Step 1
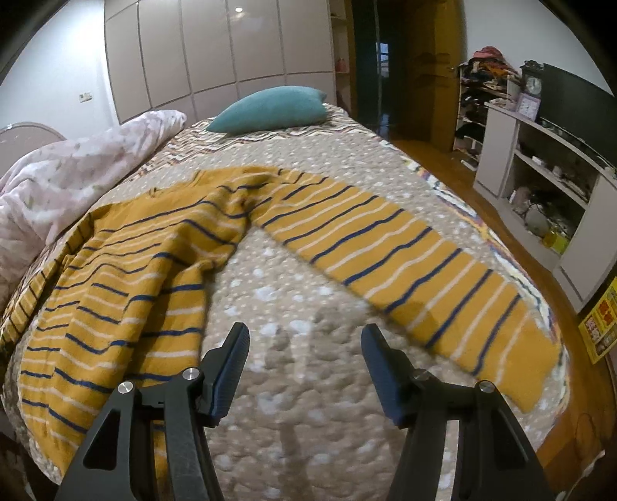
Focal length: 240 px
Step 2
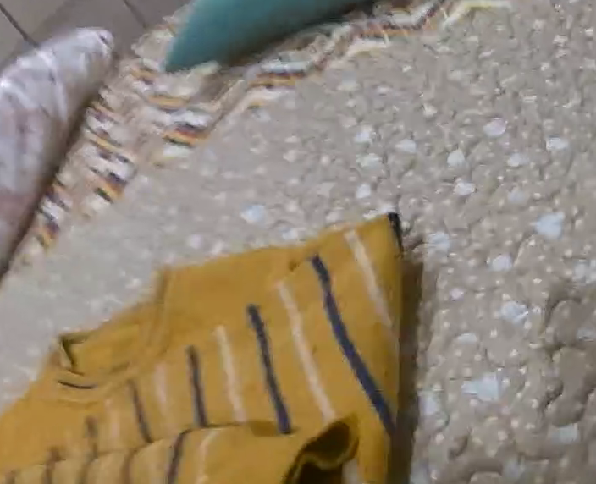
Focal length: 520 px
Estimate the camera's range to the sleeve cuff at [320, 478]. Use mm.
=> 180 mm.
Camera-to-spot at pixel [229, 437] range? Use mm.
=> 197 mm.
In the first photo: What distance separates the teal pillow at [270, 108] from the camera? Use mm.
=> 648 mm.
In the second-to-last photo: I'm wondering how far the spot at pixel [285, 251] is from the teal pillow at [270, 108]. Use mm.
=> 648 mm.
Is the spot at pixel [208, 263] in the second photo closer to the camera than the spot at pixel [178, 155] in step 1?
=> Yep.
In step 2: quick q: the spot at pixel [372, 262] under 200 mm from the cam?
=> Nope.
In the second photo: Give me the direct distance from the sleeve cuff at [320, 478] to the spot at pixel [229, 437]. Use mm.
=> 42 mm.
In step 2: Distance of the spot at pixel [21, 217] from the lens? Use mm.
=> 766 mm.
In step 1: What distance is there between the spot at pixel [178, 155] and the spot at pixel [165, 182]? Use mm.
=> 283 mm.
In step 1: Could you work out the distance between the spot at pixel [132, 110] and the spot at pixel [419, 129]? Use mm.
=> 3140 mm.
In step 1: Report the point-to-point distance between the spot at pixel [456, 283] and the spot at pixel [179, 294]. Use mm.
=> 252 mm.
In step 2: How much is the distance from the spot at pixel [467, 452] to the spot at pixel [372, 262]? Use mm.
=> 102 mm.
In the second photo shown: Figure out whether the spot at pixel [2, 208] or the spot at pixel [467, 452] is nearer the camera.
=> The spot at pixel [467, 452].
